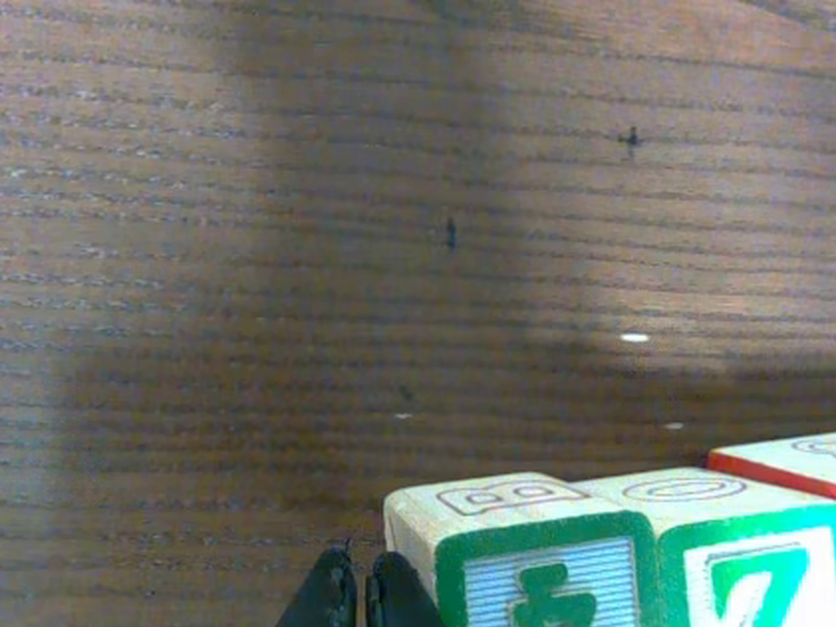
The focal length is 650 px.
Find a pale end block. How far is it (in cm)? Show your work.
Position in the image: (531, 554)
Edge pixels: (437, 604), (657, 587)
Apparent size = sqrt((657 - 437)^2 + (604 - 587)^2) = 221 px
Actual size: about 2.8 cm
Depth = focal length * actual size / apparent size = 650 * 2.8 / 221 = 8.2 cm
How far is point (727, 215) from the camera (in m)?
0.118
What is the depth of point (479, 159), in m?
0.110
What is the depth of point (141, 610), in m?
0.100
